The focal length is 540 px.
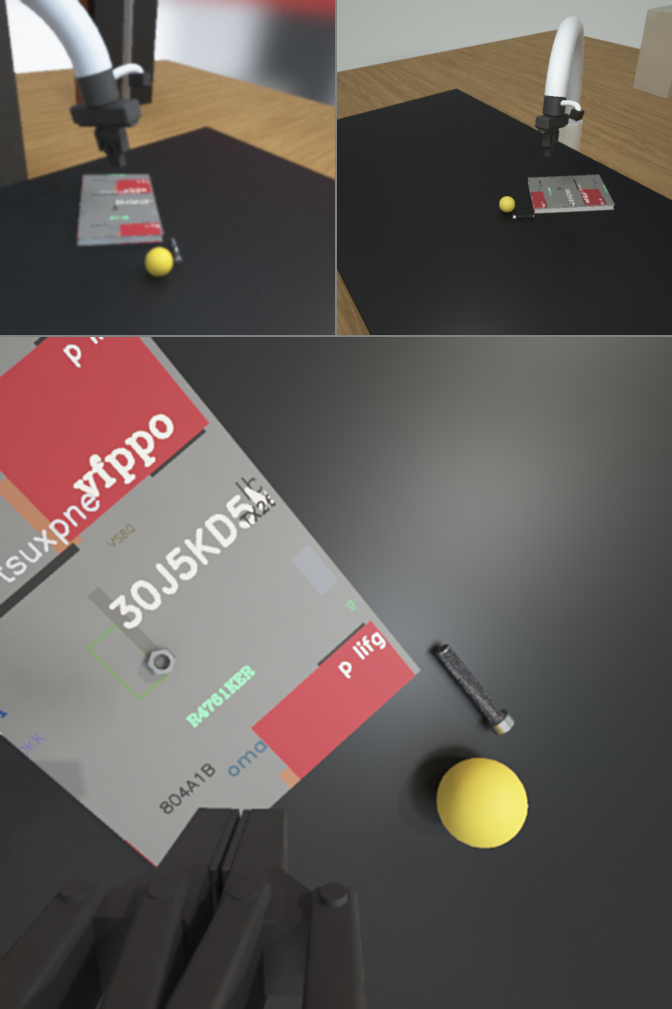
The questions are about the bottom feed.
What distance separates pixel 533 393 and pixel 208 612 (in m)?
0.19

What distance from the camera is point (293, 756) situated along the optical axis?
24.5 centimetres

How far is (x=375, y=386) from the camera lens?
242 mm

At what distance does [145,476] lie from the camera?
8.33 inches

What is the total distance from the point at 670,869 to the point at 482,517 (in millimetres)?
245

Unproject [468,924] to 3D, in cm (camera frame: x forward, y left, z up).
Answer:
(30.4, -7.4, -14.1)

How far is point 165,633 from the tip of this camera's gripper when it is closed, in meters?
0.12

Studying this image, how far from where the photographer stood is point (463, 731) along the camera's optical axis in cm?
28.2

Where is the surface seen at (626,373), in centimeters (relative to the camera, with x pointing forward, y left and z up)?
(26.7, -14.3, 14.8)

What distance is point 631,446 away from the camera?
10.82 inches

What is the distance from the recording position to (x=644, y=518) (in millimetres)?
284

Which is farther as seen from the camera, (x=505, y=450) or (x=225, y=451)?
(x=505, y=450)

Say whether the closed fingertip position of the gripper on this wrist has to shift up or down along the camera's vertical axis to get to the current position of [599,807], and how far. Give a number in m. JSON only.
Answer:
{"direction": "down", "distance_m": 0.039}

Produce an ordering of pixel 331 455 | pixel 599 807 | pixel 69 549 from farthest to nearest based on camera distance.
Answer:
pixel 599 807
pixel 331 455
pixel 69 549

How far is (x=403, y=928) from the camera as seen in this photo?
29.5 cm

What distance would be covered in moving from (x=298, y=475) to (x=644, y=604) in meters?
0.20

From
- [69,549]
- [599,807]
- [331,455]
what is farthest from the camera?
[599,807]

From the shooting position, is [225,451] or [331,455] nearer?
[225,451]

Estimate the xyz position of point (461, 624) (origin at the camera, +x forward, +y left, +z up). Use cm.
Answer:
(27.1, -6.3, 2.4)

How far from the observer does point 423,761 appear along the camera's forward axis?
28.0 centimetres

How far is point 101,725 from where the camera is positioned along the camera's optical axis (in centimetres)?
22.4

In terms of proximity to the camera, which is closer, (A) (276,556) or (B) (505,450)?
(A) (276,556)

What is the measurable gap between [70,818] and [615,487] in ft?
1.02

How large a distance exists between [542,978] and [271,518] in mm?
305

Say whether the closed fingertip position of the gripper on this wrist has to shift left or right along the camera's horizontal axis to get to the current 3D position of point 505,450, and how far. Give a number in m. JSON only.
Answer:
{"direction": "right", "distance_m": 0.103}

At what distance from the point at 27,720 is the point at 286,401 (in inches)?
6.76

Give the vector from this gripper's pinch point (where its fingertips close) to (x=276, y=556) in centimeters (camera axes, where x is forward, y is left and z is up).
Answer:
(10.2, 0.3, 8.7)
